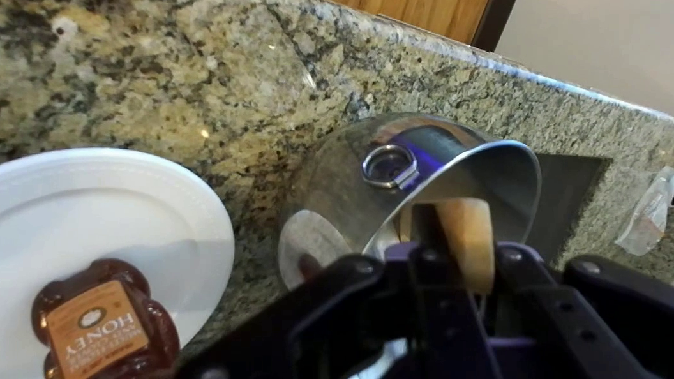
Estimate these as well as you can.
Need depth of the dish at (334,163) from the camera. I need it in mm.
I'd say 312 millimetres.
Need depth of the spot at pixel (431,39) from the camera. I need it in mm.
I'd say 385 millimetres.
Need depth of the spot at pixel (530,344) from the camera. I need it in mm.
I'd say 94 millimetres.
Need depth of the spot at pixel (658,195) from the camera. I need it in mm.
I'd say 1096 millimetres.
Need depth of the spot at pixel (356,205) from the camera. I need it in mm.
I'd say 280 millimetres.
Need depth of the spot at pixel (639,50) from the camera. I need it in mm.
I'd say 1505 millimetres.
